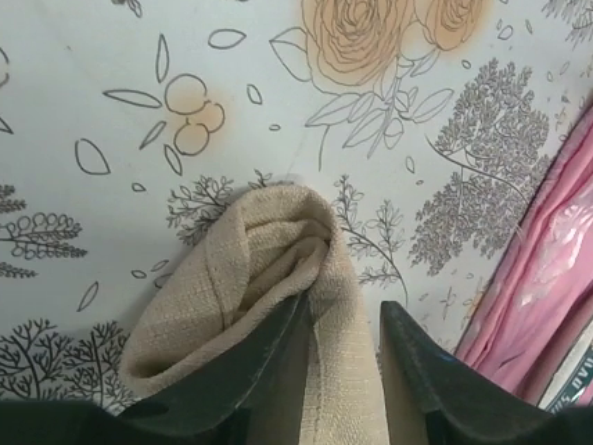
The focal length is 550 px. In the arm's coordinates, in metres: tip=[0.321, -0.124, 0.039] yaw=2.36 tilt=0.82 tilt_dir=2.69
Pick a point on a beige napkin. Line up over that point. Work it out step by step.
Beige napkin: at (276, 247)
Where the gripper would land: (337, 307)
Error right in the picture ≈ -0.008 m
Error up in the picture ≈ 0.016 m
Picture right, in the arm's axes = (cos(yaw), sin(yaw)) = (cos(2.36), sin(2.36)) = (-0.710, 0.704)
Picture up, in the arm's axes = (-sin(yaw), cos(yaw)) = (-0.704, -0.710)
Move = error right · picture right + error up · picture up = -0.008 · (-0.710, 0.704) + 0.016 · (-0.704, -0.710) = (-0.006, -0.017) m
Target = tip + move = (0.321, -0.124) + (-0.006, -0.017) = (0.315, -0.141) m
Length of the move = √((-0.006)² + (-0.017)²) = 0.018 m
Already lined up (within 0.02 m)? 0.018 < 0.02, so yes
